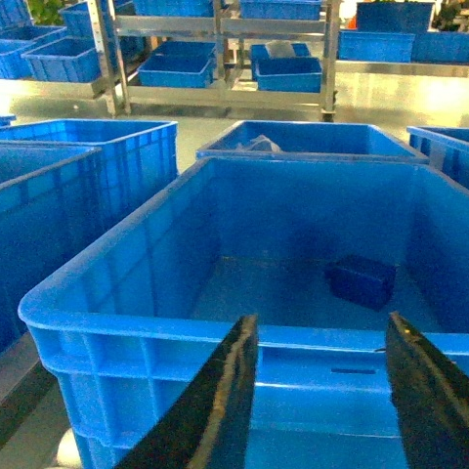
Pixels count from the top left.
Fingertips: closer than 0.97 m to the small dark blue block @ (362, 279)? yep
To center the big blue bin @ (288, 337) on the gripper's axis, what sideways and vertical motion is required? left 0.7 cm, then down 5.2 cm
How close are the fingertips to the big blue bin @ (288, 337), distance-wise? 7.4 cm
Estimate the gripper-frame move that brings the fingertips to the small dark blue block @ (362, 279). right 8.7 cm, then down 21.4 cm, then forward 31.9 cm
